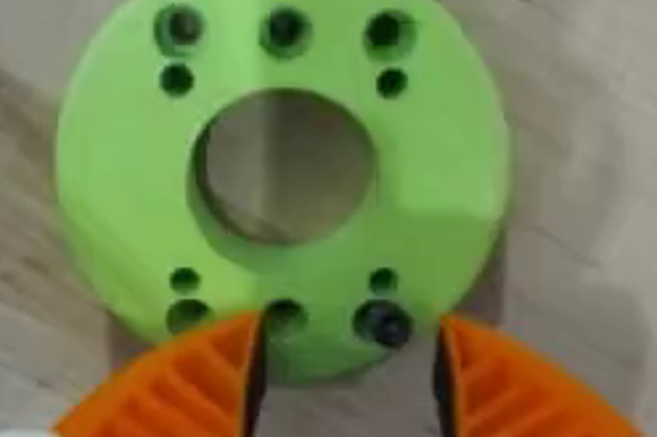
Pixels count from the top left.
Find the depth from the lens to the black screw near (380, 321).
about 196 mm
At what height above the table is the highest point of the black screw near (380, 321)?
about 21 mm
